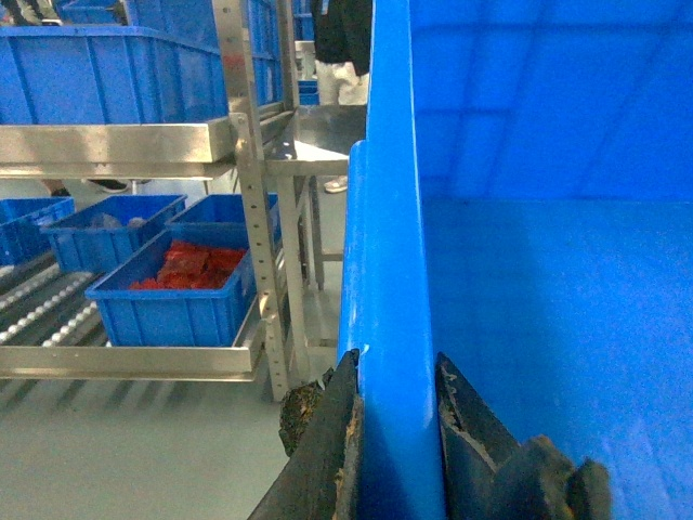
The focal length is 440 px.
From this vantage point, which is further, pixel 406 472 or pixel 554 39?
pixel 554 39

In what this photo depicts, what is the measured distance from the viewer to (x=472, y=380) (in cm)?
24.3

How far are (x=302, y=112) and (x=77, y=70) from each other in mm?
765

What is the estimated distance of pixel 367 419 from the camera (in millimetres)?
81

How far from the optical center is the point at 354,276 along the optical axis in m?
0.11

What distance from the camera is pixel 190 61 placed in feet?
2.98

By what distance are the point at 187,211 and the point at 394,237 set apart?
1666mm

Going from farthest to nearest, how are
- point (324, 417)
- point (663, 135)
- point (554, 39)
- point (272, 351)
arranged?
point (272, 351)
point (663, 135)
point (554, 39)
point (324, 417)

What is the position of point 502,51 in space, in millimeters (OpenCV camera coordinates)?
(73, -110, 217)

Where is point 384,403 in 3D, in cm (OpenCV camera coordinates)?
(0.5, 2.5, 8.3)

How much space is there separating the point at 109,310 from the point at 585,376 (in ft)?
3.62

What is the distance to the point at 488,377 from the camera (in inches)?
9.63

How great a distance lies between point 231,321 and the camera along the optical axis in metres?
1.10

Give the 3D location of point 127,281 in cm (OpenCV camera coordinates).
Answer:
(-62.5, 2.9, 118.5)

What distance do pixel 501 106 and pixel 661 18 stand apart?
0.08 m

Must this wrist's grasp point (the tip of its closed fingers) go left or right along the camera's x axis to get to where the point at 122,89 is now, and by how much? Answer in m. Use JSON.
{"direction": "left", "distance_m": 0.426}

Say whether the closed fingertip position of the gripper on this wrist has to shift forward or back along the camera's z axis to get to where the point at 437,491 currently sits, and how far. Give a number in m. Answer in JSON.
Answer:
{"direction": "back", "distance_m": 0.027}

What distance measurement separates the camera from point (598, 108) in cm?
24.5

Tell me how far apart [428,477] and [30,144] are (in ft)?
3.25

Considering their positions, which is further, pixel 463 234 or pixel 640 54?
pixel 463 234

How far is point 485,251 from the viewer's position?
289 mm

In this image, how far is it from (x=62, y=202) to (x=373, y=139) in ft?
7.30

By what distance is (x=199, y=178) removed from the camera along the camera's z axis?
32.88 inches

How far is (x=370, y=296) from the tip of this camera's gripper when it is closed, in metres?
0.02

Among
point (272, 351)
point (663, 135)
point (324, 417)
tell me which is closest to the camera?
point (324, 417)

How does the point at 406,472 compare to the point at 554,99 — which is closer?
the point at 406,472

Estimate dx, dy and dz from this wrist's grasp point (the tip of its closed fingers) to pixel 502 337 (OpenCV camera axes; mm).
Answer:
(77, 17, 158)
